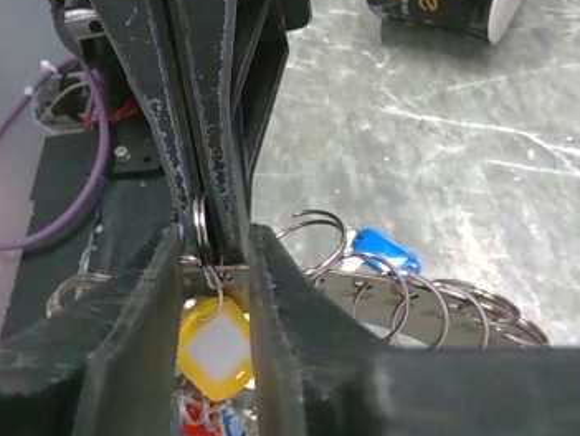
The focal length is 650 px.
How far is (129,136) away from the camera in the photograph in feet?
1.700

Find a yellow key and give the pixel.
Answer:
[217,354]

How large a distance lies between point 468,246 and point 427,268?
31 mm

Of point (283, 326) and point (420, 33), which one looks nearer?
point (283, 326)

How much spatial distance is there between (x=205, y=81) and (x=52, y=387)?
10.2cm

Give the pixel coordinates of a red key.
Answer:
(195, 428)

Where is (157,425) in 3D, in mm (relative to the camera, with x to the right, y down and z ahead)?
(-22, 34, 108)

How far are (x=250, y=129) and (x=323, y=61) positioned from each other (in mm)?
376

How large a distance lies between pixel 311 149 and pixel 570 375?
1.527 feet

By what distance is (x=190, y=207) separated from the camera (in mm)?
154

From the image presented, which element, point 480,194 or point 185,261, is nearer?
point 185,261

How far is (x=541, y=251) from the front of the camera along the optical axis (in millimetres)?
428

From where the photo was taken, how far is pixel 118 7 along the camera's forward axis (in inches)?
5.52

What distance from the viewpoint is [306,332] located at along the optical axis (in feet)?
0.286

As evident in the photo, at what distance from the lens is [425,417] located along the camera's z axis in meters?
0.034

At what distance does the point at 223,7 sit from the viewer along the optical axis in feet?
0.464

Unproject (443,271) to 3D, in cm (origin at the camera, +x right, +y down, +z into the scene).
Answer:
(9.8, 3.4, 43.1)

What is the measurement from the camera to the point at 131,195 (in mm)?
497

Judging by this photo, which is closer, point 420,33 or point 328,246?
point 328,246
